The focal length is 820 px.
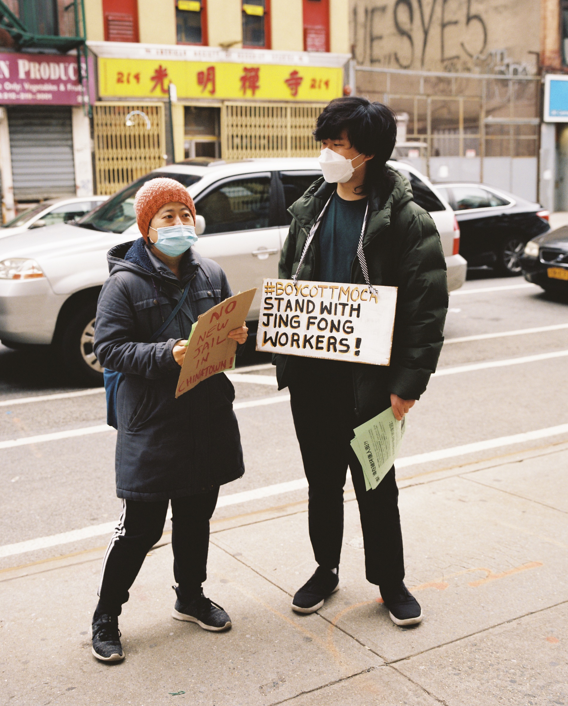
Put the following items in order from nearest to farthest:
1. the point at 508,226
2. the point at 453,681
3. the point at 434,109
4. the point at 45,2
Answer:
the point at 453,681
the point at 508,226
the point at 45,2
the point at 434,109

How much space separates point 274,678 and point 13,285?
480 centimetres

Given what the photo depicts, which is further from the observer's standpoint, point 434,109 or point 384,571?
point 434,109

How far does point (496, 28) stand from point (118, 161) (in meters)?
14.8

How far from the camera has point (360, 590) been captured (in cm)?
351

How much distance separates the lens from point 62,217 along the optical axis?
41.9ft

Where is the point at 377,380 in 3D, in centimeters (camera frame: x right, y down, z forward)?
(34, 10, 303)

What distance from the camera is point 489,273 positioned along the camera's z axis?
14202 millimetres

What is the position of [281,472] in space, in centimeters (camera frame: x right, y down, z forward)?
(-2, 73, 510)

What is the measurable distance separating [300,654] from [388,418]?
91cm

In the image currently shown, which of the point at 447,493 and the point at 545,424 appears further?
the point at 545,424

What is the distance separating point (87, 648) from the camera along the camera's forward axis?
10.1 ft

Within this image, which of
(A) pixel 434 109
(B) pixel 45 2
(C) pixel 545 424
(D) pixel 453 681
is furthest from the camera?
(A) pixel 434 109

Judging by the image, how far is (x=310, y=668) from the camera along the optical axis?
293 centimetres

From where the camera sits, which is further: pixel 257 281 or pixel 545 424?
pixel 257 281

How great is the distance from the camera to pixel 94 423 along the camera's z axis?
612 cm

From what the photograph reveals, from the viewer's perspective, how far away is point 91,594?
3.47 meters

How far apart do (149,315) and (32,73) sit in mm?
18397

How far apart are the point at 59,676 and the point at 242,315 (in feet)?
4.63

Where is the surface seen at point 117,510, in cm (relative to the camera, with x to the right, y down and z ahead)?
(-91, 85, 449)

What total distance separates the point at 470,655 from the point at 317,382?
3.66 ft

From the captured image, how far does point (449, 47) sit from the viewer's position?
29.1 m

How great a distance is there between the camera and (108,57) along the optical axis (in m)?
20.1
